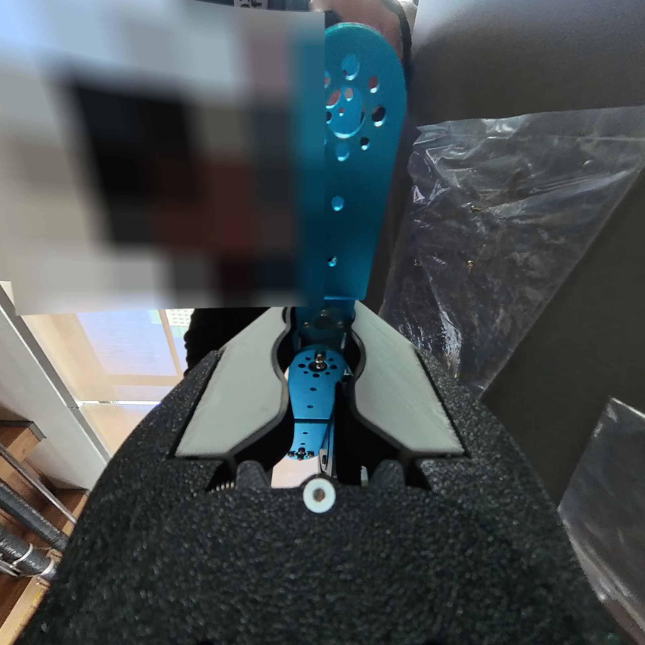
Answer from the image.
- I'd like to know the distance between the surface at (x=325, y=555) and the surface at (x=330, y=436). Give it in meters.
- ~0.11 m
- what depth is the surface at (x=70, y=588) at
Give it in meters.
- Approximately 0.04 m.
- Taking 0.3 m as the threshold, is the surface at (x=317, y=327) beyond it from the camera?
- No.
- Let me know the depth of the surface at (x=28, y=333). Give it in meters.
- 1.96 m, roughly.
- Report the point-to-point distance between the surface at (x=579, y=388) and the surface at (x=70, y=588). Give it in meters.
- About 0.14 m.
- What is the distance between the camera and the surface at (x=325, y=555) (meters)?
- Around 0.04 m.
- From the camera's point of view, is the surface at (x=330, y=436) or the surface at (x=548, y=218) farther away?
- the surface at (x=330, y=436)
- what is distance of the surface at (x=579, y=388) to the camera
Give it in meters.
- The surface at (x=579, y=388) sits about 0.09 m away.
